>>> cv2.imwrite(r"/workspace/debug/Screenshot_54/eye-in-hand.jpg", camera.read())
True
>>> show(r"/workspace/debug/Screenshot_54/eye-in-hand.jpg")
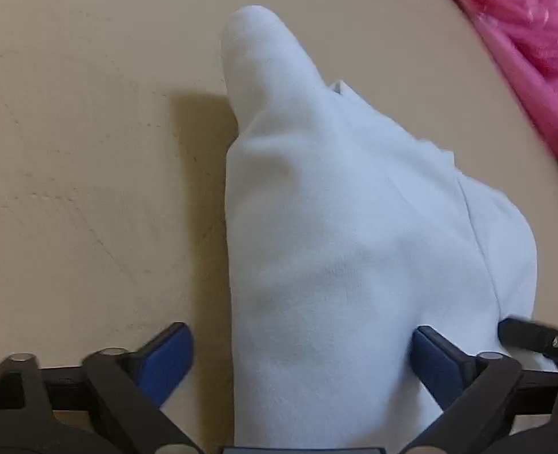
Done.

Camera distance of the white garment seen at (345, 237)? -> About 13.1 centimeters
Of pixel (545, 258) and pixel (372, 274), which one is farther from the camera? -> Pixel (545, 258)
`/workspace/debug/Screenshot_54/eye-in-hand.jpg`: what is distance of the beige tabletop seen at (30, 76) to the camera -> About 14.5 centimeters
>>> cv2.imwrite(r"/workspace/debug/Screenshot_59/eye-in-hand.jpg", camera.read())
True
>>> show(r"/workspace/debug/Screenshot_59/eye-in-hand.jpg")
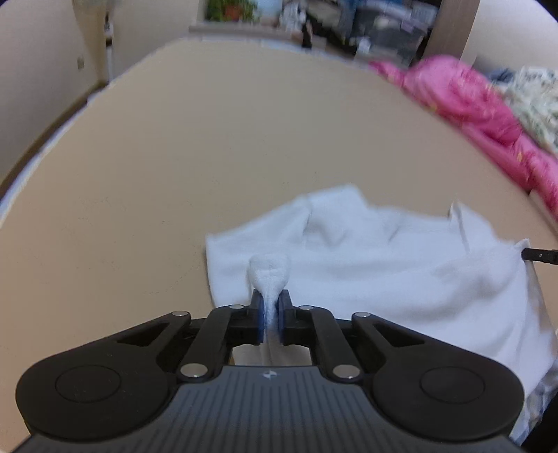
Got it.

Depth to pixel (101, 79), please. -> About 141.1 centimeters
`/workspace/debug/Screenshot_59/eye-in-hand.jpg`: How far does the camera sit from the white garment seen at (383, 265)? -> About 23.3 centimeters
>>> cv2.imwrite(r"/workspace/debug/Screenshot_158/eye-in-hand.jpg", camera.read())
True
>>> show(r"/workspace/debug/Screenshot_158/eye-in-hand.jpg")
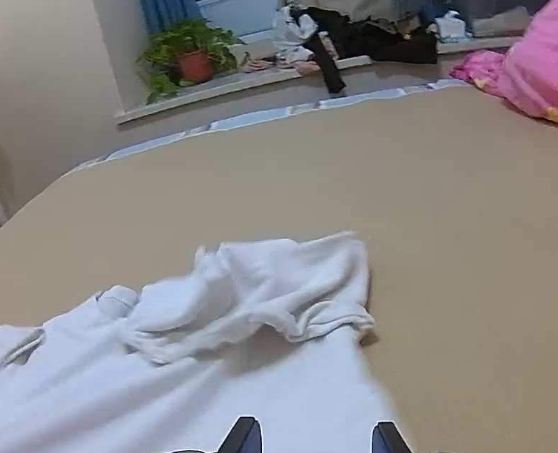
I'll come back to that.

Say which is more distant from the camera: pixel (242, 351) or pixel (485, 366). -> Pixel (242, 351)
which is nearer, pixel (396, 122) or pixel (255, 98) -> Pixel (396, 122)
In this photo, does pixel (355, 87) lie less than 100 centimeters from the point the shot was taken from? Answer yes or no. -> No
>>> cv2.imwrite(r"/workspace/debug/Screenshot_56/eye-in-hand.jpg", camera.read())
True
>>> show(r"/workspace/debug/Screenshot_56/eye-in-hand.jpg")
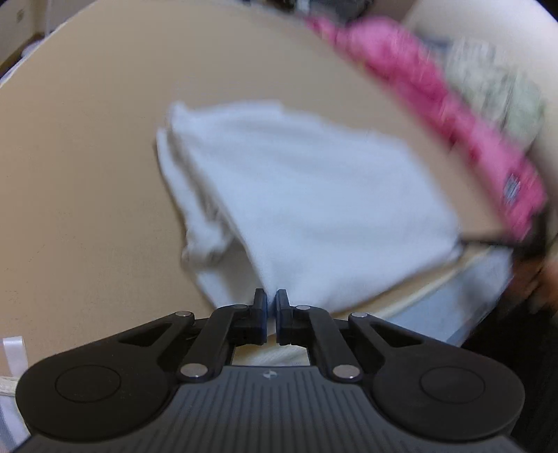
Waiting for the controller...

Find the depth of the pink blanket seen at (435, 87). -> About 95.9 centimeters
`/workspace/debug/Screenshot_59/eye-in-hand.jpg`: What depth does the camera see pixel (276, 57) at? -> About 88.0 centimeters
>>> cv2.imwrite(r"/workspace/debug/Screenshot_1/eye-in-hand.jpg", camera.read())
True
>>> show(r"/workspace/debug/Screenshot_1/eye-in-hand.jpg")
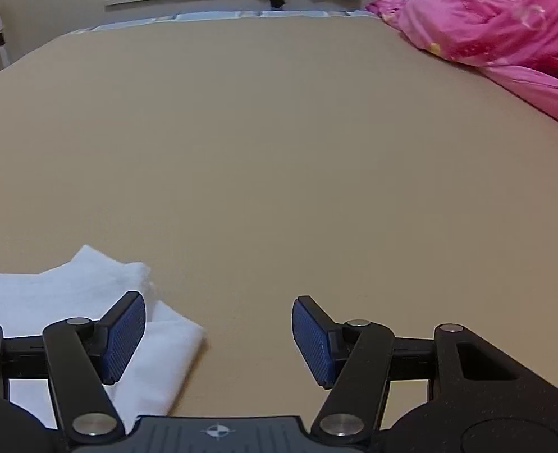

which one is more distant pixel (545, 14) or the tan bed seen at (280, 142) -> Pixel (545, 14)
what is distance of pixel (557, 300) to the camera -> About 33.7 centimeters
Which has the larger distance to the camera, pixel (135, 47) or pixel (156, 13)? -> Pixel (156, 13)
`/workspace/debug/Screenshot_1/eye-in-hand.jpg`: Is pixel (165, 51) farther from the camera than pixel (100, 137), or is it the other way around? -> Pixel (165, 51)
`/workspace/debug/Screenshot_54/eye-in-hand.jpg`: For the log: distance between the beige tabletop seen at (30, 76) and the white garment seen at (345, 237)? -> About 13.9 centimeters
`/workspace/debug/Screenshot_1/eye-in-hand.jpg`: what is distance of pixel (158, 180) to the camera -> About 49.1 centimeters
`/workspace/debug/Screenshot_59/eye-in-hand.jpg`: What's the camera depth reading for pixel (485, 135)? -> About 81.2 centimeters
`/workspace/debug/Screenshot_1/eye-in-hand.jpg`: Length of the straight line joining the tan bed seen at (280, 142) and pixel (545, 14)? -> About 68.4 centimeters
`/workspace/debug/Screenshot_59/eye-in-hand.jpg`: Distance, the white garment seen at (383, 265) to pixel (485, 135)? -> About 112.4 centimeters
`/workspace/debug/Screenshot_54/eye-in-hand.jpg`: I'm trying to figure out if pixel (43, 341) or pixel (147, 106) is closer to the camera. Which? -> Pixel (43, 341)
